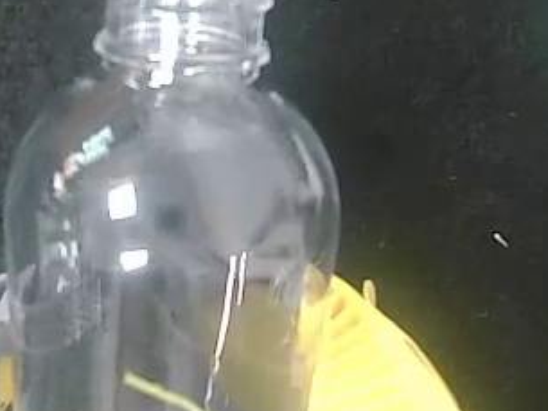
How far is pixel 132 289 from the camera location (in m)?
0.092

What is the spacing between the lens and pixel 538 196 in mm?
155

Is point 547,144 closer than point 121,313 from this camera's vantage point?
No

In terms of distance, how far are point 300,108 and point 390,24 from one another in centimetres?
2.2

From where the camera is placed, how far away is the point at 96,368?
0.095 m

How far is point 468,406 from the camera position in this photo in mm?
158

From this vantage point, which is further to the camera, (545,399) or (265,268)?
(545,399)

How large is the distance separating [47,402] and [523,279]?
3.65 inches

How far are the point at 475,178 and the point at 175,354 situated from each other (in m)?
0.079

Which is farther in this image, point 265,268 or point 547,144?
point 547,144

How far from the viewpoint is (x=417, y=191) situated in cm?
15.3

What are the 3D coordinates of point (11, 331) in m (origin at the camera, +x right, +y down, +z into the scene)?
(-0.034, 0.017, 0.105)

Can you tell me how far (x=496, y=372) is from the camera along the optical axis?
157 mm

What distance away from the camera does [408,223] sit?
6.04 inches

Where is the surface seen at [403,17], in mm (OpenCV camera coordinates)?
(23, -34, 150)

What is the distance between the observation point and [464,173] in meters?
0.154

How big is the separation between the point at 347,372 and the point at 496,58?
7.2 centimetres

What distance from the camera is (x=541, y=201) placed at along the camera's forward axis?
0.155 meters

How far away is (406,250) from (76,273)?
7.6 cm

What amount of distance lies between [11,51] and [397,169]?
0.074 m

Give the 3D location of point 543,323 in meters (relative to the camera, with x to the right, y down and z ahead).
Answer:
(0.048, 0.021, 0.157)
